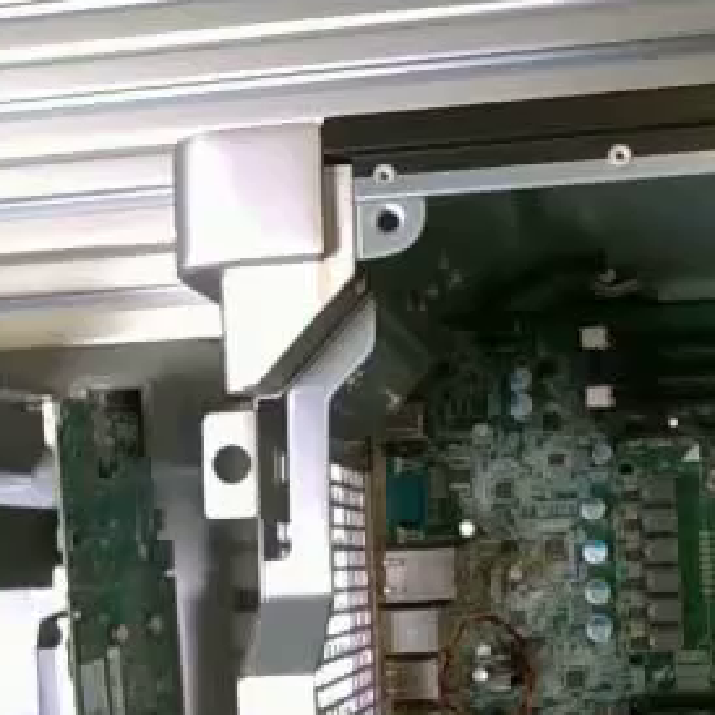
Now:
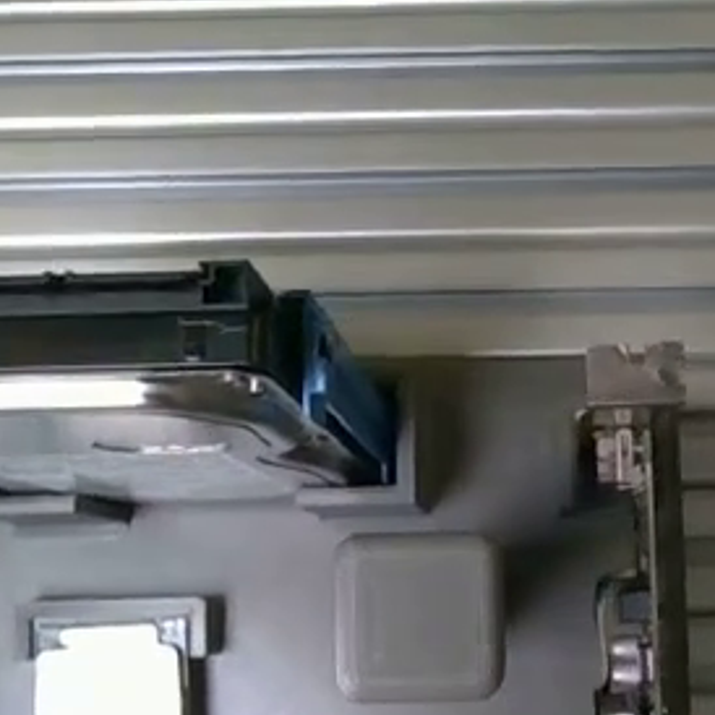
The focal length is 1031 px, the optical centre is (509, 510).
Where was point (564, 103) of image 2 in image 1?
[132, 132]
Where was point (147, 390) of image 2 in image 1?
out of view
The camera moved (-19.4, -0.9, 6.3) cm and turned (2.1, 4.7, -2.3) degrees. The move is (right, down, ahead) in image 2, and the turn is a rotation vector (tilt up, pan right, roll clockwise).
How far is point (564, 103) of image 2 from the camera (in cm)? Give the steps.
In image 1: (132, 132)
Lens distortion: small
Corrected for the turn = (132, 132) rotated by (-2.1, -4.7, 2.3) degrees = (54, 146)
Shift in x = 54 - 564 = -510 px
Pixels from centre = 54 - 509 = -455 px
Depth = (focal length · move right - pixels from centre · move ahead) / shift = (1031 · (-19.4) - (-455) · 6.3) / (-510) = (-20001.4 - (-2866.5)) / (-510) = -17134.9 / (-510) = 33.6 cm
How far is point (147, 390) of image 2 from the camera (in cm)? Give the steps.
In image 1: out of view, so can't triangulate
Depth by eye ≈ 17.3 cm
